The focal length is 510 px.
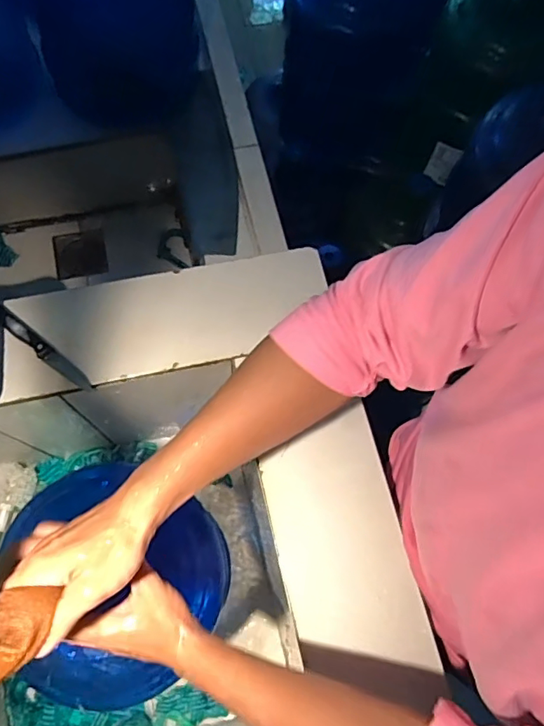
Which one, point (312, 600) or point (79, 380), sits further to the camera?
point (79, 380)

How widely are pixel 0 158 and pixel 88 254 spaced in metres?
0.240

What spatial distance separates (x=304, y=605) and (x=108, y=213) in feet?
2.938

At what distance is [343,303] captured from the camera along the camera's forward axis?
38.1 centimetres

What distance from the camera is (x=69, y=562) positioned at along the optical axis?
342 millimetres

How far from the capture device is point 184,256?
108.7 cm

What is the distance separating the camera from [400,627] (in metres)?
0.533

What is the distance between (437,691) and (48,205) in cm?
109.8

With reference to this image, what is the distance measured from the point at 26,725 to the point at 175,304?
0.710m

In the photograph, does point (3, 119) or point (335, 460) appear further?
point (3, 119)

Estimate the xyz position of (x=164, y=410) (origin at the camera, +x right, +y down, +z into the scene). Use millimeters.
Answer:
(-198, 88, 902)

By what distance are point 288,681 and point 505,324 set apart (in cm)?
32.0

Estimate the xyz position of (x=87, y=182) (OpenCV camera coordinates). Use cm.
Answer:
(-38.9, -37.0, 105.6)

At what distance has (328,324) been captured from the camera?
38.5 cm

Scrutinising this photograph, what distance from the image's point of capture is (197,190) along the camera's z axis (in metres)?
0.890

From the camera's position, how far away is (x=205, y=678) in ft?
1.324

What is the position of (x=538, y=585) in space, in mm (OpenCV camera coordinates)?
(142, 121, 278)

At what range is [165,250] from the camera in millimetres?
1090

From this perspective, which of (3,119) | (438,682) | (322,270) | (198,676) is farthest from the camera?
(3,119)

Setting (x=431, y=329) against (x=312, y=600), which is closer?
(x=431, y=329)

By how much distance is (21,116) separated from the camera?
0.903 meters

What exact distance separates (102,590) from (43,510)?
0.250 meters

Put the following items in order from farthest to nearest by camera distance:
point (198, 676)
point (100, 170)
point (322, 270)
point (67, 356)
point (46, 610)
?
point (100, 170) → point (322, 270) → point (67, 356) → point (198, 676) → point (46, 610)
